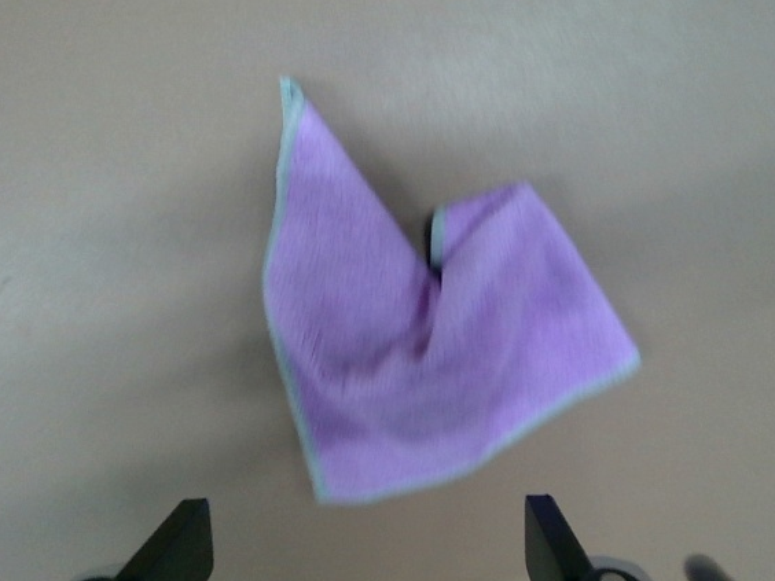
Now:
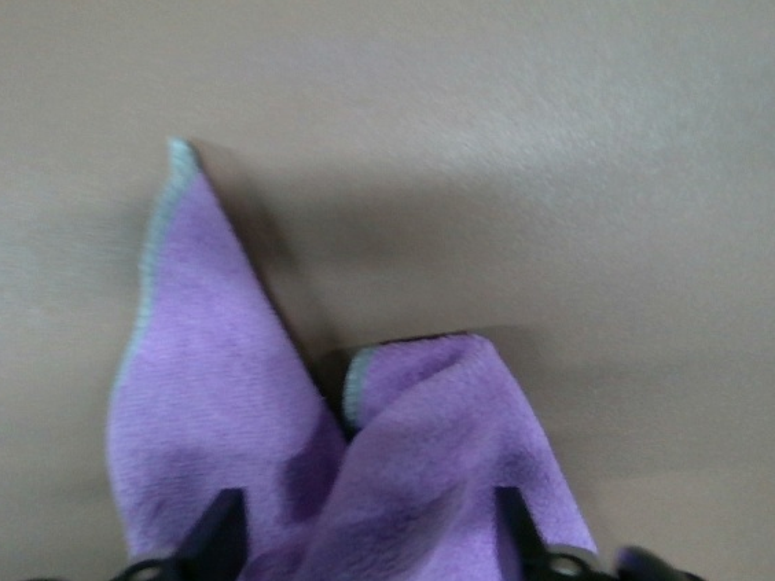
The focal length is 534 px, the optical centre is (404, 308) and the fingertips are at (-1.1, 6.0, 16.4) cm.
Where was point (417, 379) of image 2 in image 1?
[481, 219]
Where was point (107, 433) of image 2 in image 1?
[270, 297]
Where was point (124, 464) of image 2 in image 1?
[286, 317]
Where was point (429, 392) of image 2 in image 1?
[492, 225]
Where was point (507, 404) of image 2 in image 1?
[547, 229]
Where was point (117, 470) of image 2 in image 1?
[282, 320]
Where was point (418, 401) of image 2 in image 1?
[486, 232]
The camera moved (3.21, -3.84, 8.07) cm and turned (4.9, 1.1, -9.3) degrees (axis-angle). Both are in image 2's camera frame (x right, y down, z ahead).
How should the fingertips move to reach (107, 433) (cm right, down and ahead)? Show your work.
Match in image 1: (270, 297)
Lens distortion: small
Corrected for the turn = (270, 297) rotated by (-4.9, -1.1, 9.3) degrees = (259, 320)
Parallax in x = 259 − 107 = 152 px
Pixels from centre = 259 − 404 = -145 px
Depth = (focal length × move right − pixels from centre × move ahead) ÷ parallax = (534 × 3.21 − (-145) × 8.07) ÷ 152 = (1714.14 − (-1170.15)) ÷ 152 = 2884.29 ÷ 152 = 19.0 cm
Right of the camera = (x − centre x) × depth ÷ focal length = (107 − 404) × 19.0 ÷ 534 = -10.6 cm
Down from the camera = (y − centre y) × depth ÷ focal length = (433 − 308) × 19.0 ÷ 534 = 4.4 cm
Offset = (right, down, depth) − fingertips = (-10.6, 4.4, 19.0) − (-1.1, 6.0, 16.4) = (-9.5, -1.6, 2.6) cm
Is that point where the fingertips would close? no
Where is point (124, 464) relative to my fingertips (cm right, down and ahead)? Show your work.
Match in image 1: (286, 317)
Lens distortion: small
Corrected for the turn = (286, 317) rotated by (-4.9, -1.1, 9.3) degrees = (271, 343)
Parallax in x = 271 − 124 = 147 px
Pixels from centre = 271 − 404 = -133 px
Depth = (focal length × move right − pixels from centre × move ahead) ÷ parallax = (534 × 3.21 − (-133) × 8.07) ÷ 147 = (1714.14 − (-1073.31)) ÷ 147 = 2787.45 ÷ 147 = 19.0 cm
Right of the camera = (x − centre x) × depth ÷ focal length = (124 − 404) × 19.0 ÷ 534 = -10.0 cm
Down from the camera = (y − centre y) × depth ÷ focal length = (464 − 308) × 19.0 ÷ 534 = 5.6 cm
Offset = (right, down, depth) − fingertips = (-10.0, 5.6, 19.0) − (-1.1, 6.0, 16.4) = (-8.9, -0.4, 2.6) cm
Is that point where the fingertips would close? no
